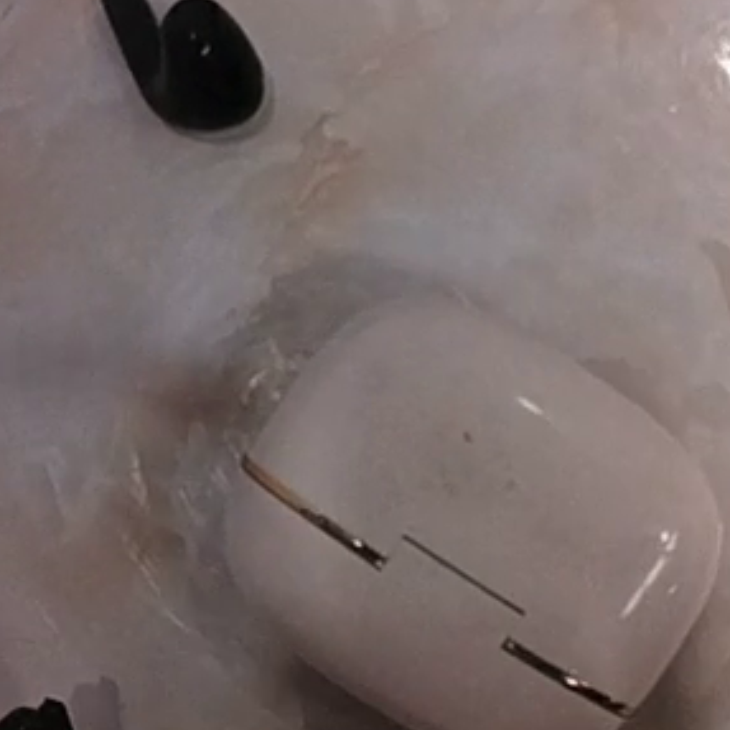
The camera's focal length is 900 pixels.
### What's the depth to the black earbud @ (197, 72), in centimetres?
11.0 cm

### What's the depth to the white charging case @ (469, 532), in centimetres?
9.0 cm

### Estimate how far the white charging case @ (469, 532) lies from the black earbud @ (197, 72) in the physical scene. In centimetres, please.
6.6 cm

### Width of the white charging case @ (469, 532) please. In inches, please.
2.1 in

